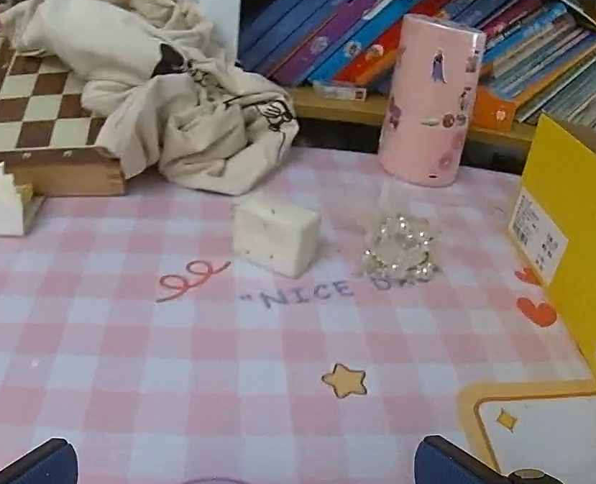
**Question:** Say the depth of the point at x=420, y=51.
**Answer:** about 472mm

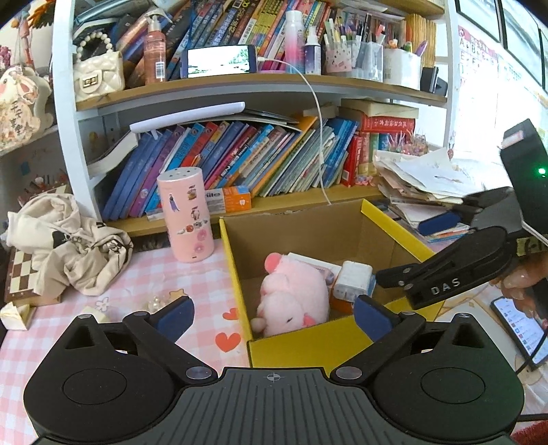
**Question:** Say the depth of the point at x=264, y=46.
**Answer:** about 439mm

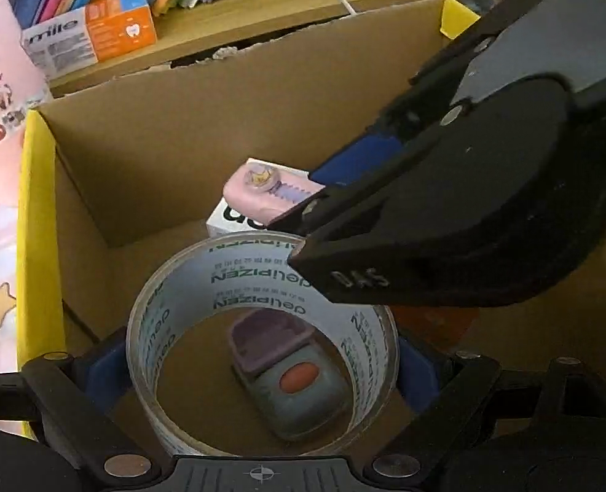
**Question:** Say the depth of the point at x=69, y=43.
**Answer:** about 327mm

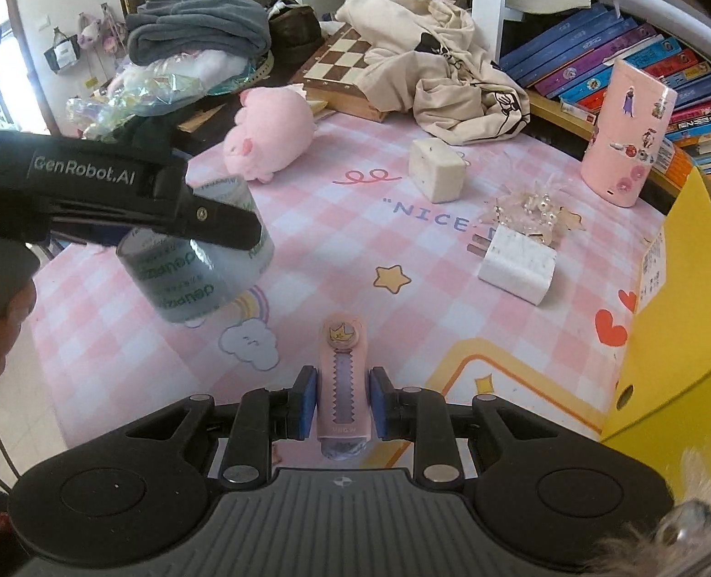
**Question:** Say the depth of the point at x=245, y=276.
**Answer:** about 152mm

